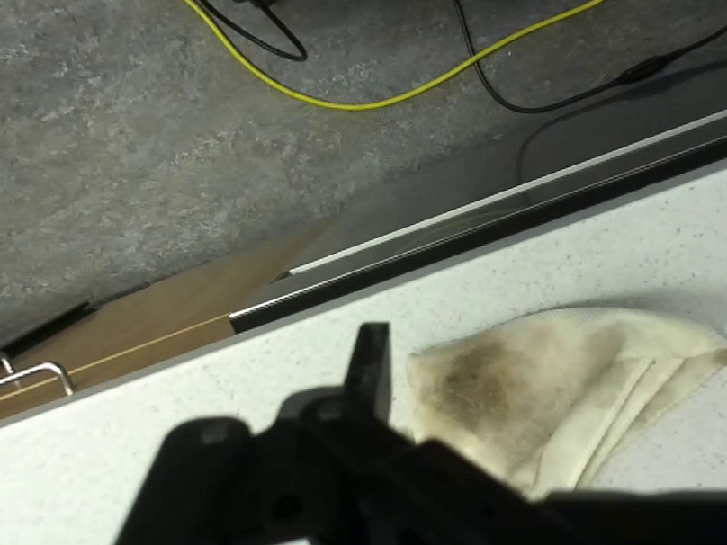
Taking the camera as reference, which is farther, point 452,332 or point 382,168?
point 382,168

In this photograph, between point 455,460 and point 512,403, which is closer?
point 455,460

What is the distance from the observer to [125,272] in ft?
4.620

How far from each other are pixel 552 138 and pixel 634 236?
0.547 meters

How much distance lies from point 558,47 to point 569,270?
2.977 ft

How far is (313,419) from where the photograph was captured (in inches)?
4.56

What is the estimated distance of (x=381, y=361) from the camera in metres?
0.138

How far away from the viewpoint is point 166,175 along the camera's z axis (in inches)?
52.75

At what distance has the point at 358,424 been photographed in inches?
4.48

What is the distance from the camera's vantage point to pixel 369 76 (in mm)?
1231

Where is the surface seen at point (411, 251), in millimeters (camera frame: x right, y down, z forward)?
(34, -15, 455)

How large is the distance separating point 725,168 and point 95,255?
1.284 meters

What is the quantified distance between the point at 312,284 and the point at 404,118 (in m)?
0.825

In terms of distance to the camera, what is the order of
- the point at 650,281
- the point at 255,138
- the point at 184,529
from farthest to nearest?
1. the point at 255,138
2. the point at 650,281
3. the point at 184,529

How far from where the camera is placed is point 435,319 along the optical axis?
16.25 inches

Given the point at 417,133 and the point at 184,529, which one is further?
the point at 417,133

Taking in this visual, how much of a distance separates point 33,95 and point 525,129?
938mm

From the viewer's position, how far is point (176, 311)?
79.9cm

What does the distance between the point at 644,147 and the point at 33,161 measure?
1235 millimetres

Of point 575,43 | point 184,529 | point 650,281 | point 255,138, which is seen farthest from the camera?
point 255,138

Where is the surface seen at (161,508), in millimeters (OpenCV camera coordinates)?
(-28, 33, 96)

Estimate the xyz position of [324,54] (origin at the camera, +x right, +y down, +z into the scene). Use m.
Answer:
(-0.071, -0.405, 1.234)

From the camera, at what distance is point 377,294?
0.411 metres
